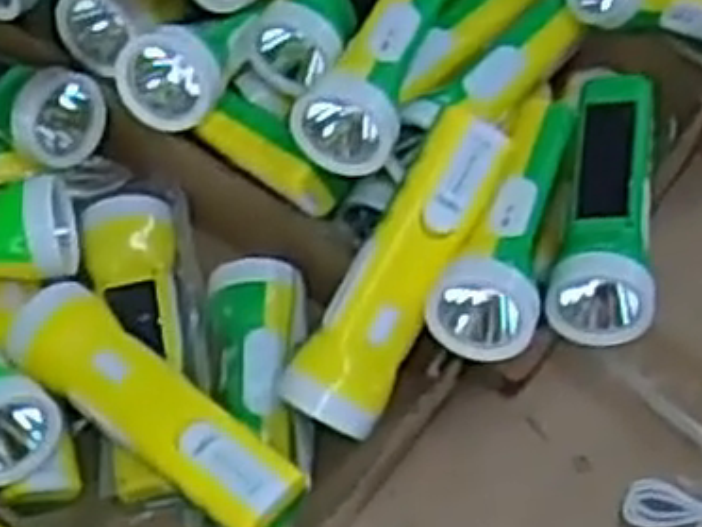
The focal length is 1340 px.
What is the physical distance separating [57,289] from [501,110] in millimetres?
263

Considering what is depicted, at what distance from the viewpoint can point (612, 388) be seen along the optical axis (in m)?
0.776

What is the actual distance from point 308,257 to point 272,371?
7.8 centimetres

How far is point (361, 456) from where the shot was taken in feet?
2.274

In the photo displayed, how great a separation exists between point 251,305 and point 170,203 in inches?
3.74

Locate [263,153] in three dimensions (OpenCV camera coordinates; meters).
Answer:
(-0.048, -0.060, 0.735)

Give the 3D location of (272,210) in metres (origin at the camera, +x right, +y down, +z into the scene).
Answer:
(-0.044, -0.030, 0.751)

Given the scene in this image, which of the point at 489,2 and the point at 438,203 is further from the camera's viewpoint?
the point at 489,2

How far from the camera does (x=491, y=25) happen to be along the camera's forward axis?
31.39 inches

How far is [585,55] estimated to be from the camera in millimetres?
852

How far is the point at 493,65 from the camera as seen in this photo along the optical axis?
2.510 feet

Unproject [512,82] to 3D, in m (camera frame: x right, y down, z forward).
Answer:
(0.093, -0.104, 0.767)

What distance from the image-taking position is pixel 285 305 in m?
0.729

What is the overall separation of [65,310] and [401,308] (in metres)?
0.175

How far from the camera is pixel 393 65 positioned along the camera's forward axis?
71.2 centimetres

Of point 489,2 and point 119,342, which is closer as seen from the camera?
point 119,342

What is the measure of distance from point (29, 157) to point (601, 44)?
1.172 ft

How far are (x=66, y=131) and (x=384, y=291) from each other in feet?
0.758

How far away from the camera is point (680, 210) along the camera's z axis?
0.855 m

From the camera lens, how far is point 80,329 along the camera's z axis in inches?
27.01
